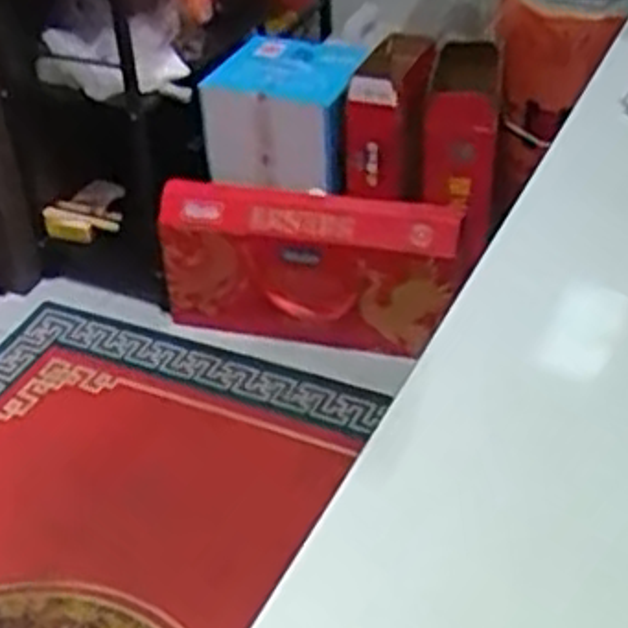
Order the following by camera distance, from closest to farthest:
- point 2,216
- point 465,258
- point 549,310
point 549,310 → point 465,258 → point 2,216

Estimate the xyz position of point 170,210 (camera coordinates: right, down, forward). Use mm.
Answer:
(-267, -190, 1977)

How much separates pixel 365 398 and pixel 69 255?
0.698 meters

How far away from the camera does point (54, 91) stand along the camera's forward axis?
1.969 metres

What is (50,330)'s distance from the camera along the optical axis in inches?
83.54

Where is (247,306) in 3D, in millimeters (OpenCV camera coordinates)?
(-126, -13, 2022)

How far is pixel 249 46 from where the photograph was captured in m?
1.947

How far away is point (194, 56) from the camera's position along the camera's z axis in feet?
6.405

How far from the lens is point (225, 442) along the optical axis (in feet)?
6.358

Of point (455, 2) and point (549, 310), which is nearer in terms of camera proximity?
point (549, 310)

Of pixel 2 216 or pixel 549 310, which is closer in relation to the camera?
pixel 549 310

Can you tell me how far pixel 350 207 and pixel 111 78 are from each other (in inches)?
18.66

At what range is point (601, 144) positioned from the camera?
1193 millimetres

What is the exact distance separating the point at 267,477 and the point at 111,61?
2.545 feet

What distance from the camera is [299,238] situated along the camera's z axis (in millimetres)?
1915

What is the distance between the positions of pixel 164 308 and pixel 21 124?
0.440 metres

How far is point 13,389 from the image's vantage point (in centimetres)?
198.2

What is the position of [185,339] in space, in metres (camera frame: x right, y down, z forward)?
(-0.251, 0.050, 2.064)

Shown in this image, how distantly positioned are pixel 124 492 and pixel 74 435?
0.495 feet

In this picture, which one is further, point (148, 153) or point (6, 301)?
point (6, 301)

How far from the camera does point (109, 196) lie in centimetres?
207.7

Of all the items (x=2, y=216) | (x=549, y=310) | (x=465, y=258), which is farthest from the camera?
(x=2, y=216)

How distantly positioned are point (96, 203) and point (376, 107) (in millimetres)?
600
